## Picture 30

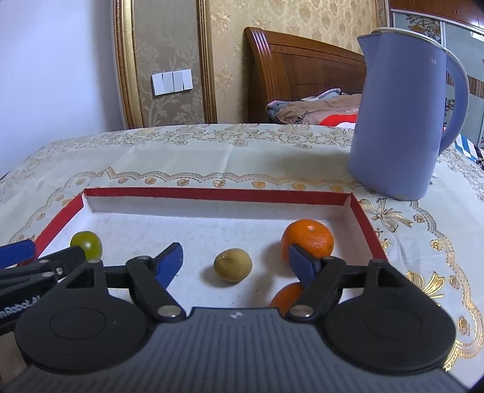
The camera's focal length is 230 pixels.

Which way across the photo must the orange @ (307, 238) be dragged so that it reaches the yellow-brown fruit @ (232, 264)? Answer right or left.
left
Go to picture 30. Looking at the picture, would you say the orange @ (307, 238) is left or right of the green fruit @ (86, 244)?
right
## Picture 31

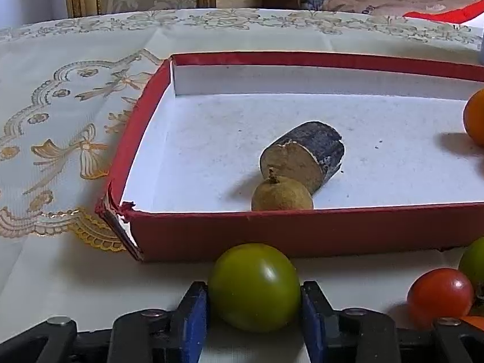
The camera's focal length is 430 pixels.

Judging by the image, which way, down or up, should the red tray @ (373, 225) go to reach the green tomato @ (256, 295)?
down
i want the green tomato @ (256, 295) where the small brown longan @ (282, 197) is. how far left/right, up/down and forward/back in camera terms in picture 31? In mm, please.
12 mm to the right; 32 mm up; 53 mm forward
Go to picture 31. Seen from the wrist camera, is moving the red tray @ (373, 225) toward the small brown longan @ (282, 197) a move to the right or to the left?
left
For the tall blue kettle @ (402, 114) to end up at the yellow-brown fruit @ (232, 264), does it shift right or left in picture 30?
left
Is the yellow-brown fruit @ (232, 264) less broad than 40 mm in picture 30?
yes
